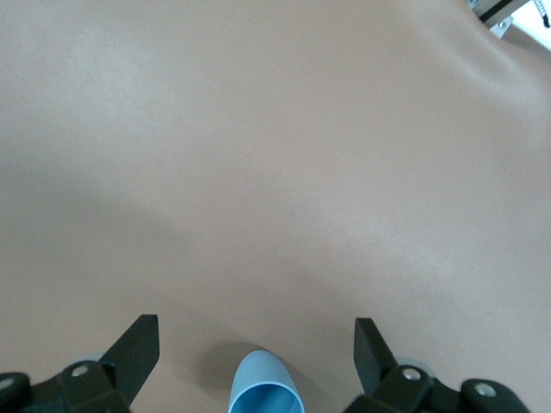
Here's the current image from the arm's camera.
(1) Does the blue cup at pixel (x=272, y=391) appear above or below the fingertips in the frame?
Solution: In the frame, the blue cup at pixel (x=272, y=391) is below the fingertips.
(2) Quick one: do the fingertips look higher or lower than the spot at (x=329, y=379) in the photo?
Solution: In the photo, the fingertips appear higher than the spot at (x=329, y=379).
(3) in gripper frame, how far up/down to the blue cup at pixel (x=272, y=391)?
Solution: You'd move 19 cm down.
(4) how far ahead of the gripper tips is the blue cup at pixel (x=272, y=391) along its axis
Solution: Around 23 cm forward.
